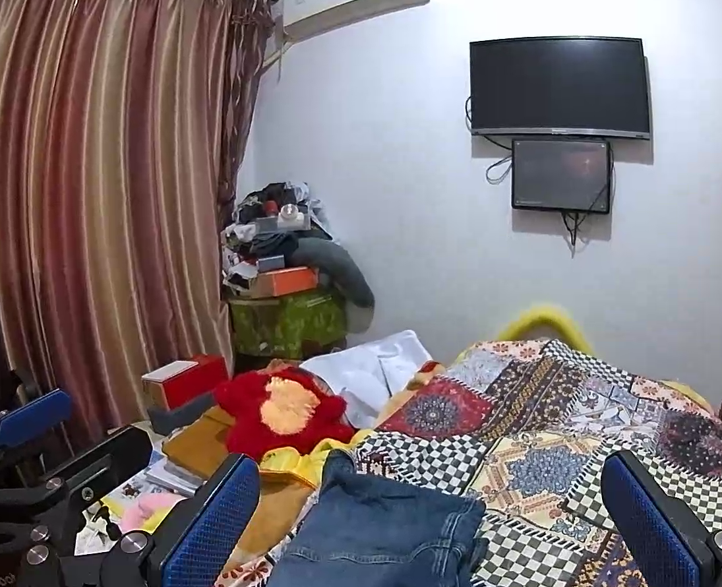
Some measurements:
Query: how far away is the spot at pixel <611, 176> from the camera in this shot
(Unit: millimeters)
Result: 1339mm
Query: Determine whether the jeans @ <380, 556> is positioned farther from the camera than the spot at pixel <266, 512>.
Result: No
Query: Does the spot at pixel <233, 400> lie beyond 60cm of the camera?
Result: Yes
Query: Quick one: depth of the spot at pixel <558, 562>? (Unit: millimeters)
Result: 367mm
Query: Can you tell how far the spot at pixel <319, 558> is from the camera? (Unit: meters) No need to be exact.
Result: 0.40m
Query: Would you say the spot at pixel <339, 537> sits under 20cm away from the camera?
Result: No
